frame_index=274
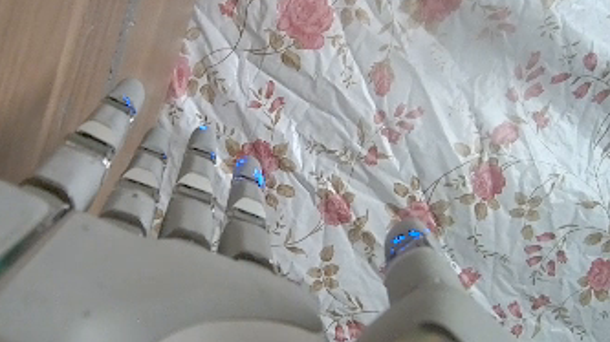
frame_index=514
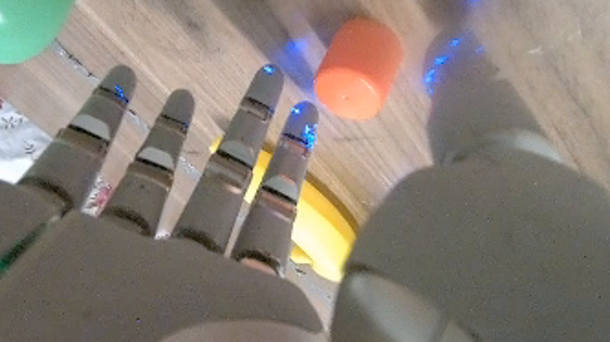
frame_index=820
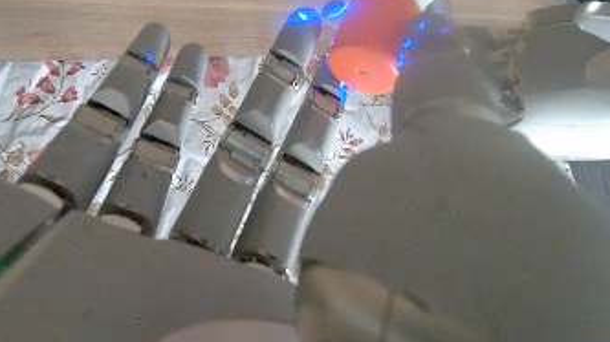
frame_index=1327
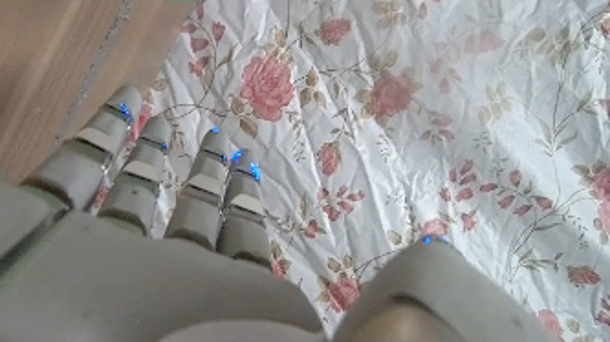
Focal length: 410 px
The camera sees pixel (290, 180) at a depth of fifty-nine centimetres.
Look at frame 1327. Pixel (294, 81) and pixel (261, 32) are eight centimetres apart.
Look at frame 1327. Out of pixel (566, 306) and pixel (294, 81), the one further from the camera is pixel (566, 306).
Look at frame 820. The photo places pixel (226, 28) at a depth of fifty-two centimetres.
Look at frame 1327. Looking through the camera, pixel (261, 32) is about fifty-six centimetres away.
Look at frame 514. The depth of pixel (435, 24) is fifteen centimetres.
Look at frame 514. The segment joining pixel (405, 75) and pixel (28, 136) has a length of fifty centimetres.
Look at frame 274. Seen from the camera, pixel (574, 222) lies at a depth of sixty-five centimetres.
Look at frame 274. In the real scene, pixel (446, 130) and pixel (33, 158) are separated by fifty-two centimetres, point to point.
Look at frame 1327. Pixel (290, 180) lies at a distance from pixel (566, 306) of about forty-six centimetres.
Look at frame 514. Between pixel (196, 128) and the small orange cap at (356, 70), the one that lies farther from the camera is pixel (196, 128).
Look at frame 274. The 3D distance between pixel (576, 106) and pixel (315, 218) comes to thirty-eight centimetres.
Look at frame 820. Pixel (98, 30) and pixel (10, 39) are ten centimetres apart.
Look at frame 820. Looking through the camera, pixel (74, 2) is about thirty-seven centimetres away.
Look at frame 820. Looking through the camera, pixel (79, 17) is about forty centimetres away.
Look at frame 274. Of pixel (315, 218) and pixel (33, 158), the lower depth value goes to pixel (33, 158).
